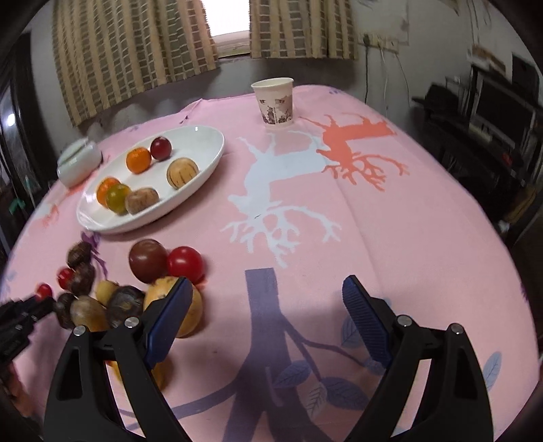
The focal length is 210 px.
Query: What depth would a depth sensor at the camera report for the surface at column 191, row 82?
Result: Around 31.1 in
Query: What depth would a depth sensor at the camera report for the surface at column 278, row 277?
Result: Around 6.2 in
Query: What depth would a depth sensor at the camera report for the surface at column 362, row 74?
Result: Around 30.8 in
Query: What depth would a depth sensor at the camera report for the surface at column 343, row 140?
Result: Around 10.8 in
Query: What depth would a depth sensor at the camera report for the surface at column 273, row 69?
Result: Around 31.1 in
